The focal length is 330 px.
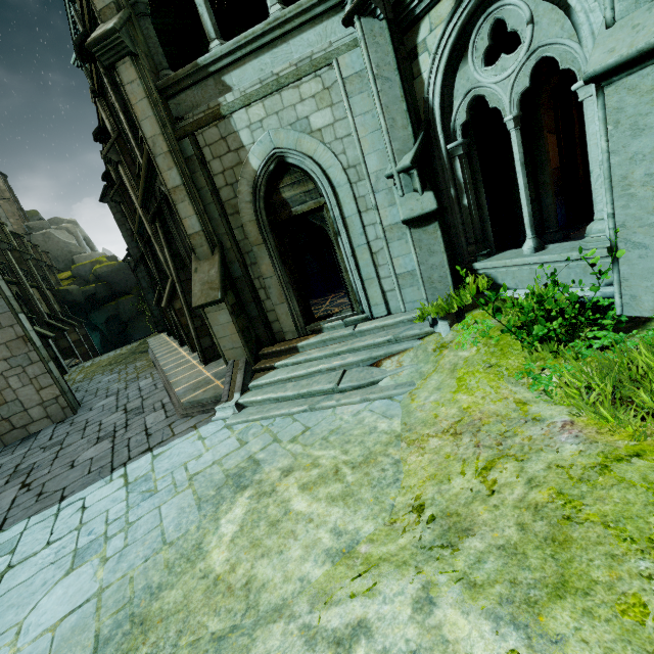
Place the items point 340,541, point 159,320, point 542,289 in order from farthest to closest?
point 159,320 → point 542,289 → point 340,541

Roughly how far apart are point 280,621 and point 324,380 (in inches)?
157

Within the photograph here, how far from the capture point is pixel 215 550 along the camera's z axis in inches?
143

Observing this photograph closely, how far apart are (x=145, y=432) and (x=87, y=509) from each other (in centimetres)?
224

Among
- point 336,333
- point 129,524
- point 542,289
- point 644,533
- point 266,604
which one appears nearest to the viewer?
point 644,533

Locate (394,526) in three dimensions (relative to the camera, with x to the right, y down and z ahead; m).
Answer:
(0.65, 1.91, 3.13)

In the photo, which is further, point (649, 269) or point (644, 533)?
point (649, 269)

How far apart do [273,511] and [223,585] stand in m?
0.86

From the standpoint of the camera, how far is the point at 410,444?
13.7 ft

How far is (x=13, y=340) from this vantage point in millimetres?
10000

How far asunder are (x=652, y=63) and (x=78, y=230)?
66.0 metres

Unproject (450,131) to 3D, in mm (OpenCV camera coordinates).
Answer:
(2215, -3520, 5883)

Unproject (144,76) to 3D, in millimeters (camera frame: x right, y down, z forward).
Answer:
(-3639, -5005, 6523)

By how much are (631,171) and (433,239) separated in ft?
9.09

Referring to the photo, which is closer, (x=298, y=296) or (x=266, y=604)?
(x=266, y=604)

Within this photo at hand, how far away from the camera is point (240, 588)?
3.13 meters

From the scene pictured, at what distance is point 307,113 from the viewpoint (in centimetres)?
639

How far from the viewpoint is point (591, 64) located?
11.5 ft

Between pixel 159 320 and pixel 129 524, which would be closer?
pixel 129 524

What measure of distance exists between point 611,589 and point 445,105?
6.68 m

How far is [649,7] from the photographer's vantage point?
3.25 m

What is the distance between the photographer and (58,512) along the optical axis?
5.47m

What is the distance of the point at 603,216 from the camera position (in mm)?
4621
